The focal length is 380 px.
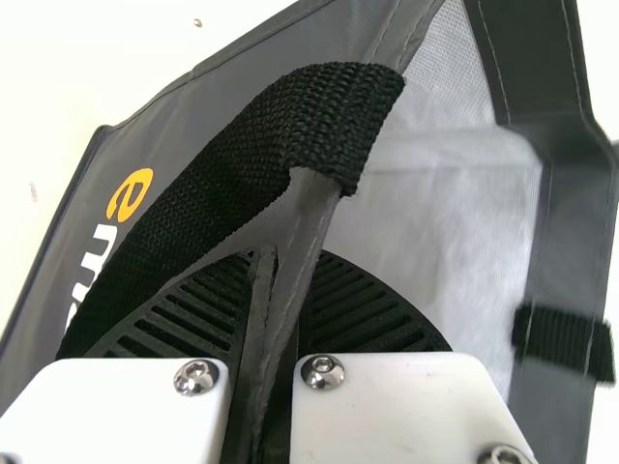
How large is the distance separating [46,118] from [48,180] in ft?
0.246

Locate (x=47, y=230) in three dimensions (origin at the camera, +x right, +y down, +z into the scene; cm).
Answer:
(-27.6, -0.1, 39.6)

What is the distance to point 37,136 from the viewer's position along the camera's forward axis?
428 millimetres

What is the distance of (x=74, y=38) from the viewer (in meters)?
0.472

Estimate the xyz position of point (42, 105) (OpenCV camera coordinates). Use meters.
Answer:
(-0.311, -0.146, 0.436)

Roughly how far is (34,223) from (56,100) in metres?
0.152

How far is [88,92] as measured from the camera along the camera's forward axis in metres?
0.468

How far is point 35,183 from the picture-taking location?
41.8 cm

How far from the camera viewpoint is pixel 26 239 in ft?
1.315

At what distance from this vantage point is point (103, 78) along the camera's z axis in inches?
19.00

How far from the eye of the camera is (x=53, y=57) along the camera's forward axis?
45.4cm

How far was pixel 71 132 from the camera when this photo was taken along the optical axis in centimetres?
45.0

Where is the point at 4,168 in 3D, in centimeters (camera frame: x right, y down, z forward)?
(-32.9, -6.8, 40.4)

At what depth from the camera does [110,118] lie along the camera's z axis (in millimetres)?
478

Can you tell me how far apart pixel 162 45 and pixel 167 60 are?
0.022 m

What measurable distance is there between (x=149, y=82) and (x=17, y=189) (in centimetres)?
21.6

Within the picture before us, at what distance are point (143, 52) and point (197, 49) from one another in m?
0.088
